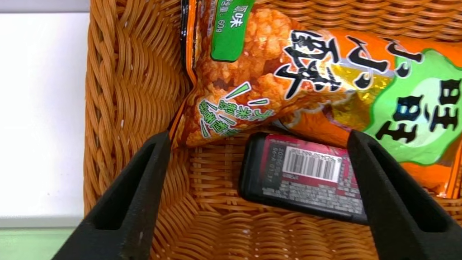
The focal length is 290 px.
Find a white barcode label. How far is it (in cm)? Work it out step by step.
Location: (307, 163)
Endpoints: (285, 159), (339, 170)
Apparent size = √((339 - 285)² + (170 - 159)²) = 55 px
Real size ≈ 3.7 cm
Distance = focal length × real size / apparent size = 290 × 3.7 / 55 = 19.5 cm
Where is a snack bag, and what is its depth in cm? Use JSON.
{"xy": [263, 88], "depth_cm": 14.9}
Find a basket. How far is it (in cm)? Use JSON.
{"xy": [245, 255], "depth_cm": 16.8}
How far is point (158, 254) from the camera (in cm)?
15.9
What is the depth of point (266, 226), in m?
0.196
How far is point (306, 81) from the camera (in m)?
0.149
